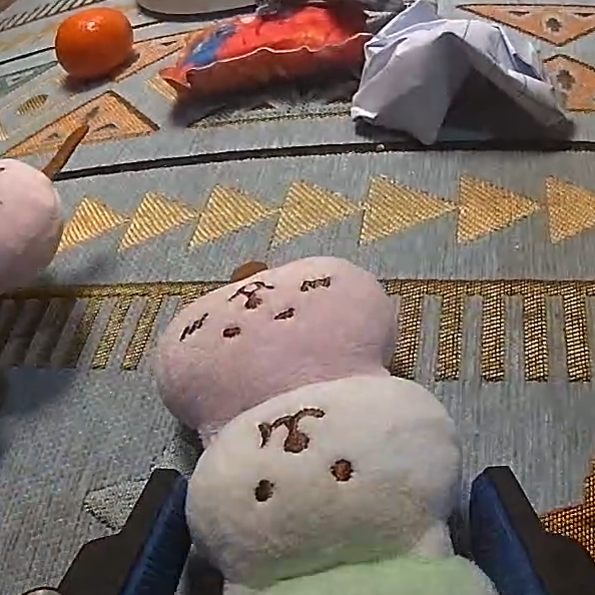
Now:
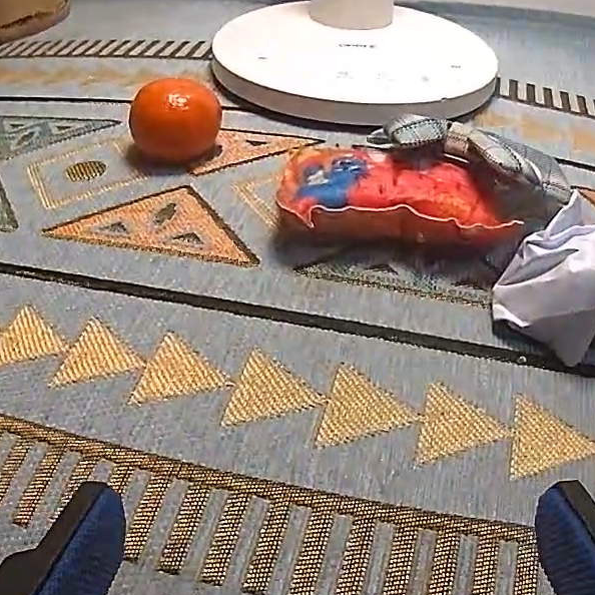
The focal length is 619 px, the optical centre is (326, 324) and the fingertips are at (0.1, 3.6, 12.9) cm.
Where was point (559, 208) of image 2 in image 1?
[400, 13]
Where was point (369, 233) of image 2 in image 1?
[240, 79]
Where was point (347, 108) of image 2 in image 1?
out of view
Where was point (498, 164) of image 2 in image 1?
out of view
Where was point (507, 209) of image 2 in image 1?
[358, 28]
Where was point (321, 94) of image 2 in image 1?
out of view
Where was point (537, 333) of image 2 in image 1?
[392, 121]
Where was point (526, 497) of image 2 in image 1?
[379, 257]
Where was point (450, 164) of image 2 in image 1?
[310, 7]
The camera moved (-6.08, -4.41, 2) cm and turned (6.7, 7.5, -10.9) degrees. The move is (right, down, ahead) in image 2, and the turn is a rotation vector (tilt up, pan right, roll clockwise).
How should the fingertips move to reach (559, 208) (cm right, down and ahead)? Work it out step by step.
Match in image 1: (400, 13)
Lens distortion: large, but it has little effect on this depth
Corrected for the turn = (400, 13) rotated by (-6.7, -7.5, 10.9) degrees = (365, 112)
Disparity in x = 365 - 559 = -194 px
Pixels from centre = 365 - 326 = 39 px
Depth = (focal length × move right - pixels from centre × move ahead) / disparity = (619 × (-6.08) - 39 × 2) / (-194) = (-3763.52 - 78) / (-194) = -3841.52 / (-194) = 19.8 cm
Right of the camera ≈ 7.9 cm
Down from the camera ≈ -3.9 cm
Offset = (right, down, depth) - fingertips = (7.9, -3.9, 19.8) - (0.1, 3.6, 12.9) = (7.8, -7.5, 6.9) cm
Between the fingers? no
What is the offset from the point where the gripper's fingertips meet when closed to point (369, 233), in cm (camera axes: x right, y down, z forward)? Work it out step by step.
Match in image 1: (240, 79)
Lens distortion: large, but it has little effect on this depth
Corrected for the turn = (240, 79) rotated by (-6.7, -7.5, 10.9) degrees = (202, 136)
Disparity in x = 202 - 369 = -167 px
Pixels from centre = 202 - 326 = -124 px
Depth = (focal length × move right - pixels from centre × move ahead) / disparity = (619 × (-6.08) - (-124) × 2) / (-167) = (-3763.52 - (-248)) / (-167) = -3515.52 / (-167) = 21.1 cm
Right of the camera = (x - centre x) × depth / focal length = (369 - 326) × 21.1 / 619 = 1.5 cm
Down from the camera = (y - centre y) × depth / focal length = (233 - 324) × 21.1 / 619 = -3.1 cm
Offset = (right, down, depth) - fingertips = (1.5, -3.1, 21.1) - (0.1, 3.6, 12.9) = (1.4, -6.7, 8.2) cm
Between the fingers? no
